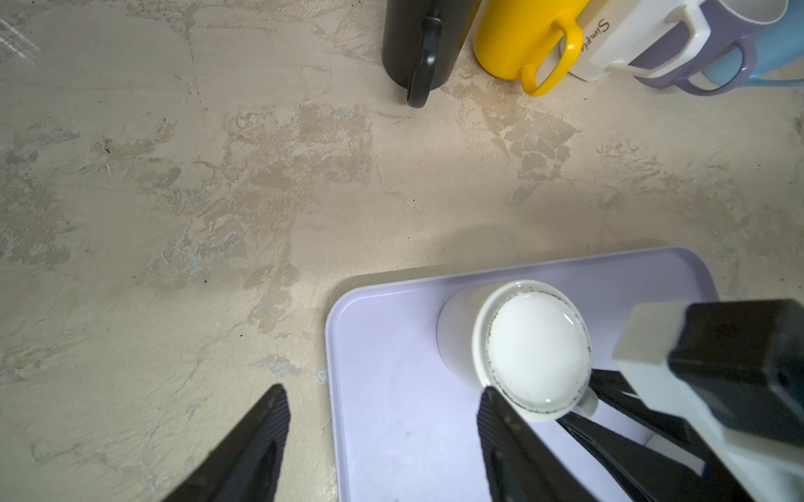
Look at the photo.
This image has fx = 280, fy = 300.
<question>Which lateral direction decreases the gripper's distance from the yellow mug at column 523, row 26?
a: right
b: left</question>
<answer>a</answer>
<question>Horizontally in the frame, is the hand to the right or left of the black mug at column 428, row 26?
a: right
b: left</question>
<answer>b</answer>
